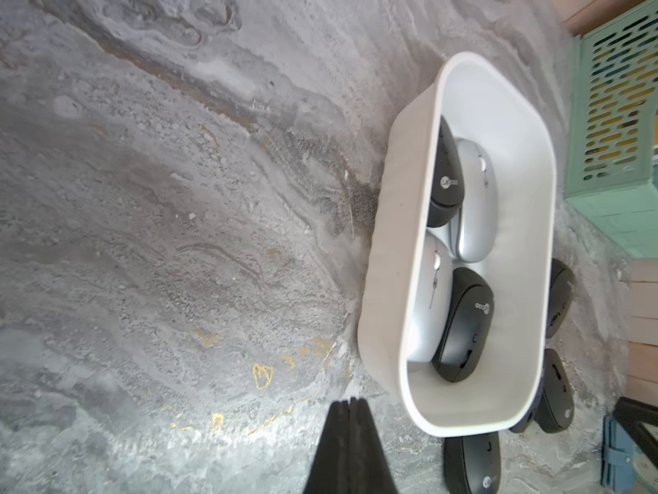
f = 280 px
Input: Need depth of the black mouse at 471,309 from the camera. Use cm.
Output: 23.7cm
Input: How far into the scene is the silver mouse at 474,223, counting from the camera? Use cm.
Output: 25.1cm
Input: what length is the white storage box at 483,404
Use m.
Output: 0.239m
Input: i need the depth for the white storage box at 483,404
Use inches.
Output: 8.6in
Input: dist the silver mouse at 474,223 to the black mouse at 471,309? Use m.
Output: 0.072m
